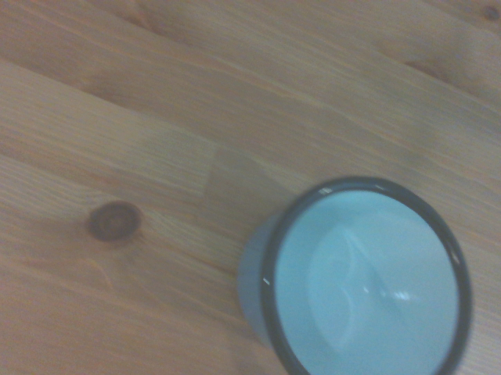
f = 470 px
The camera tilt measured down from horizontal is 75°.
